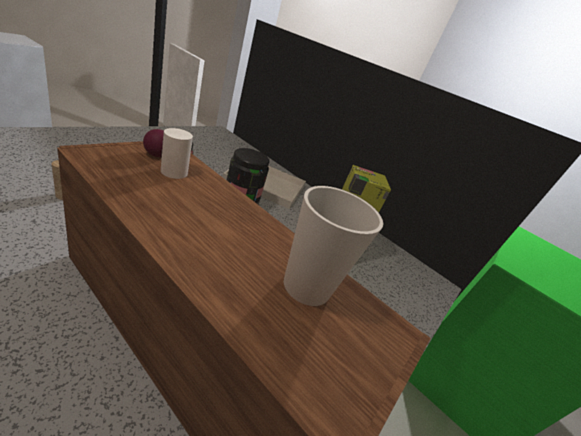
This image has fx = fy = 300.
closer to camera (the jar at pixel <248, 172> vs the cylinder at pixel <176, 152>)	the cylinder
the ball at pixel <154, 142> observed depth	42 cm
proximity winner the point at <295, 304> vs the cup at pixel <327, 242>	the cup at pixel <327, 242>
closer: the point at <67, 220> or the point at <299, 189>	the point at <67, 220>
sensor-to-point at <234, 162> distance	65 cm
